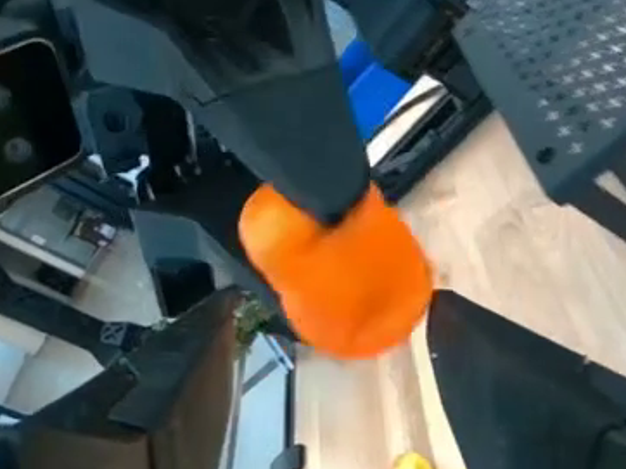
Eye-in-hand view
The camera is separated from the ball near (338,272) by 0.108 m.
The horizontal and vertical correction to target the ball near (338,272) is 0.001 m to the right and 0.008 m up.
